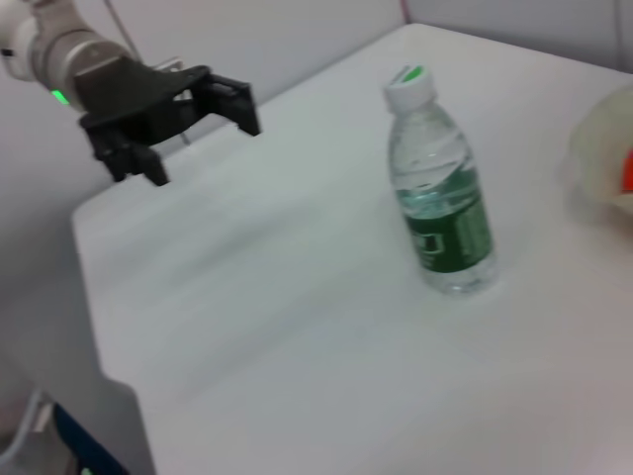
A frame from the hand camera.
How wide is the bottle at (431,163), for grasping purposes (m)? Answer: About 0.056 metres, judging by the image.
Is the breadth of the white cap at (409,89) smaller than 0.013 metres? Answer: Nope.
